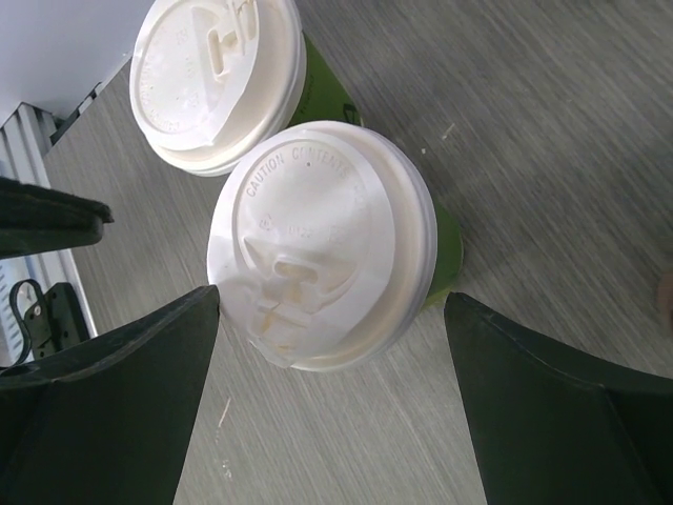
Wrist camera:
how far from the white lid at (302, 244) are the gripper tips right now
Round it. Tell me briefly.
My estimate: 0.03 meters.
